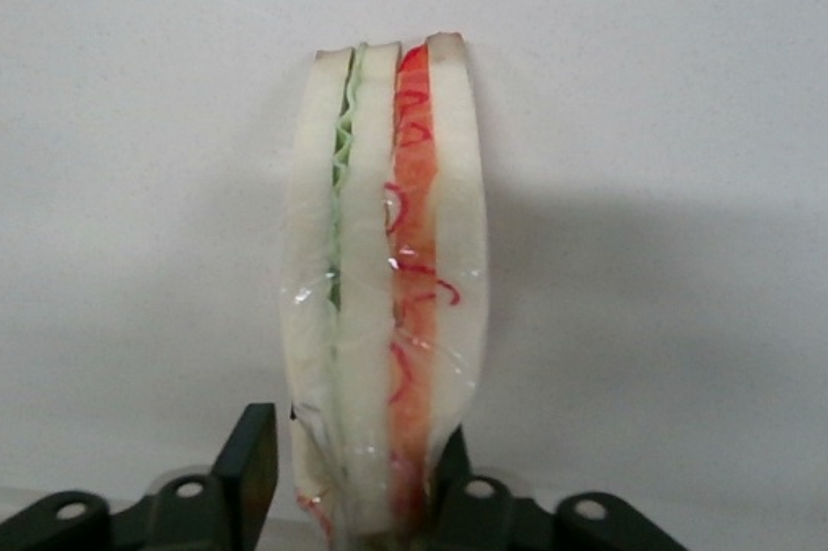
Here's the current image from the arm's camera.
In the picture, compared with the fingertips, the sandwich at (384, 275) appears higher.
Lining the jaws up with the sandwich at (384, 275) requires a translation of 1 centimetre to the right and 5 centimetres up.
